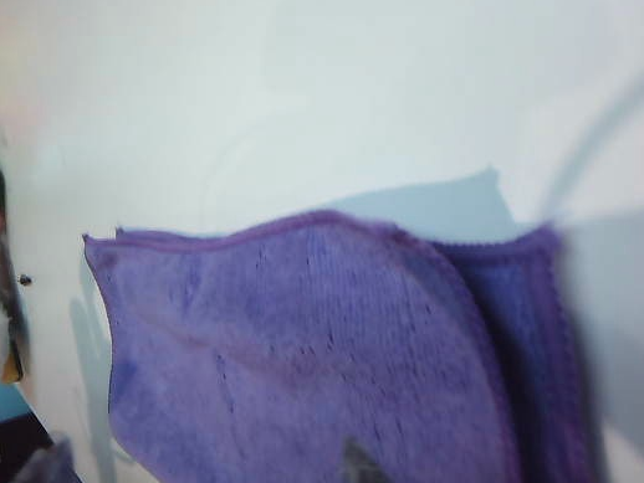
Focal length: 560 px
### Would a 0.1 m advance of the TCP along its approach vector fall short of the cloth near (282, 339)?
no

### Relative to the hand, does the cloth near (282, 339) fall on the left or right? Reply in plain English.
The cloth near (282, 339)? right.

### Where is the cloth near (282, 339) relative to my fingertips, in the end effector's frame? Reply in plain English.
It's 0.014 m right, 0.054 m down and 0.083 m forward in the gripper's frame.

